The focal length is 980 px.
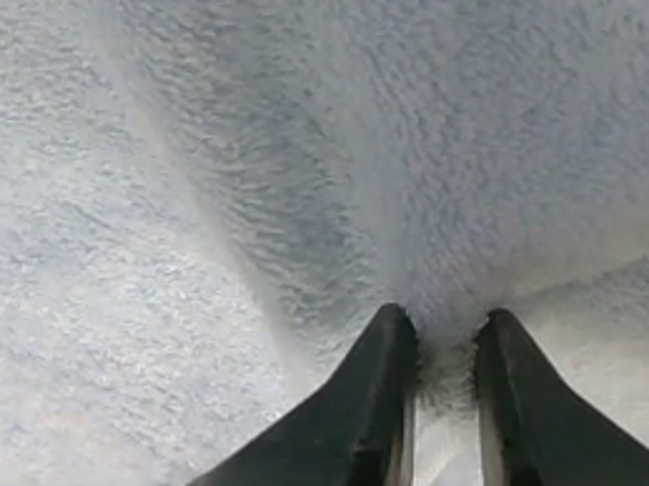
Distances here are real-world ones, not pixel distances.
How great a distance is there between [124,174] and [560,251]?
2.62 inches

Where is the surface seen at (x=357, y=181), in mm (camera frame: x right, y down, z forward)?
(5, -9, 141)

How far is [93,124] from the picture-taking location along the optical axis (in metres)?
0.150

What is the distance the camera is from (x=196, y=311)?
16.8 centimetres

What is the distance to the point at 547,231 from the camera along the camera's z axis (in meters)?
0.136

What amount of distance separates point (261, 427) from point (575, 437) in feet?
0.316

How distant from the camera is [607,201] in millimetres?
132

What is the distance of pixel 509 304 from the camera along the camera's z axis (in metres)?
0.144

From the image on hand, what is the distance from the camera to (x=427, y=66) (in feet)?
0.423

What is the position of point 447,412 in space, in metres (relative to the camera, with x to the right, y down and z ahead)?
(0.020, 0.027, 0.155)

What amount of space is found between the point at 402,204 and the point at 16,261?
0.069 metres

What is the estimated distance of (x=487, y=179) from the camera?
135 mm

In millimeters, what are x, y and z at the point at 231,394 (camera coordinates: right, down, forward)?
(-16, 27, 178)

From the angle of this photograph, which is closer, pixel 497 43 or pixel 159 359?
pixel 497 43

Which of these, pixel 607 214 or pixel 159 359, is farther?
pixel 159 359

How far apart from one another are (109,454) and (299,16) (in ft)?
0.331

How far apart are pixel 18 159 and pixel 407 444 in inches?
2.93

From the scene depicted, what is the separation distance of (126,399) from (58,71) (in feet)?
0.213

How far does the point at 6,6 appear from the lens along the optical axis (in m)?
0.142

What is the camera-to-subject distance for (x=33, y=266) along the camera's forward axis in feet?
0.559
